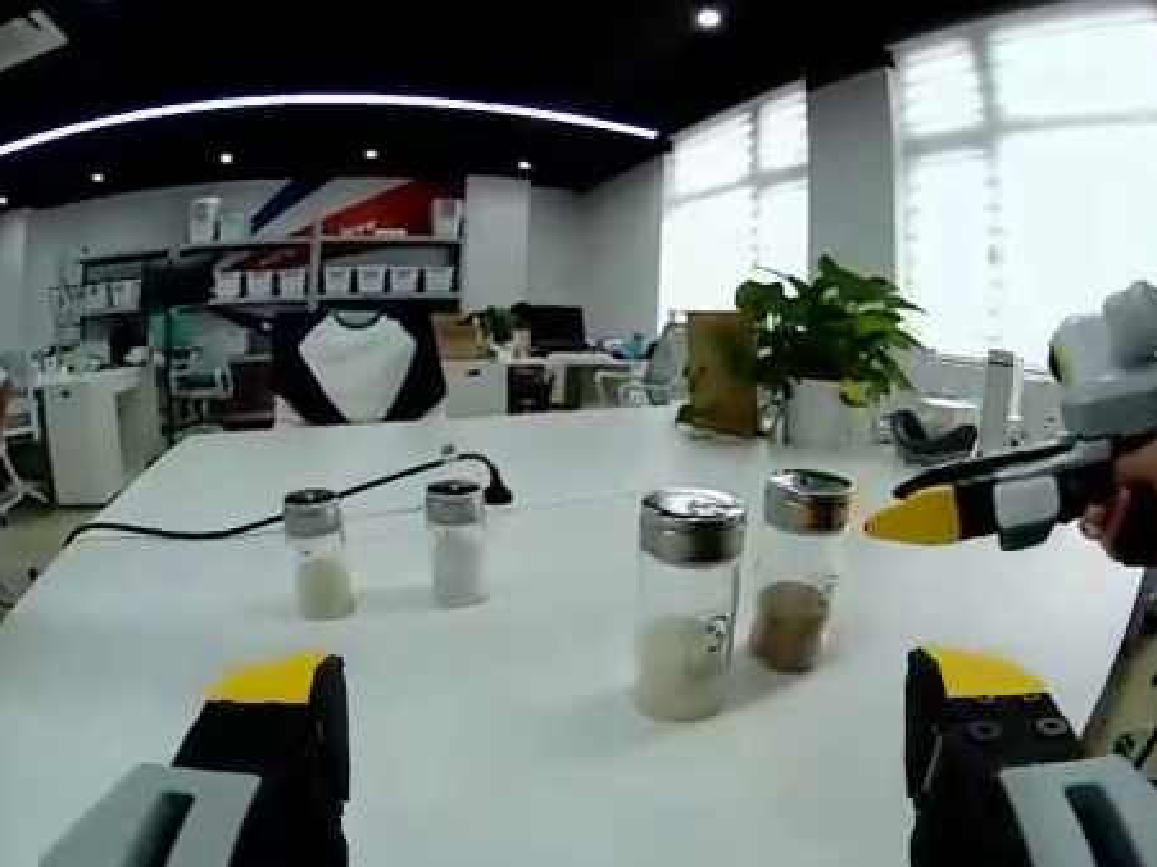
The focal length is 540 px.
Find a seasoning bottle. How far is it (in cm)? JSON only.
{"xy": [691, 524], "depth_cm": 24.5}
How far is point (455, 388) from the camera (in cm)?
276.3
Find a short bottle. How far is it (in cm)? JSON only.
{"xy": [314, 529], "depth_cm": 32.0}
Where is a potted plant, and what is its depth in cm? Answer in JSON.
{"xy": [832, 337], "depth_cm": 91.8}
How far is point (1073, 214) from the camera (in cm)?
158.2
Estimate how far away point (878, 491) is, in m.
0.700
